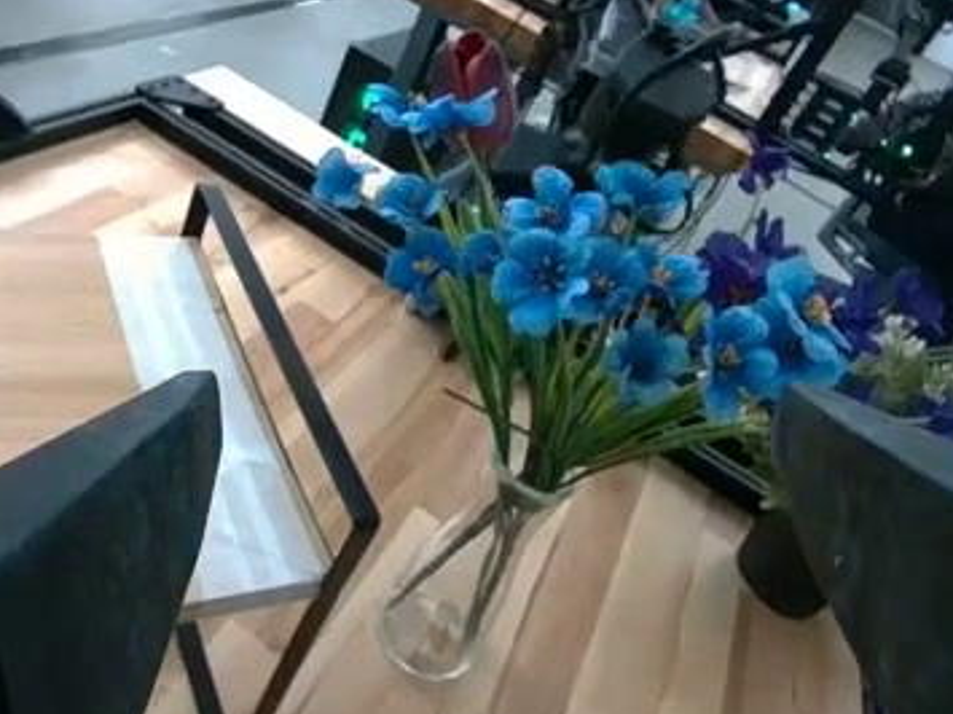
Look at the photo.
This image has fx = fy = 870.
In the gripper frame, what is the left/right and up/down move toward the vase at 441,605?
Left 0.6 centimeters, down 29.6 centimeters.
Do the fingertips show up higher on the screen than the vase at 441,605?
Yes.
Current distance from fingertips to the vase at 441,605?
Approximately 42.8 centimeters.
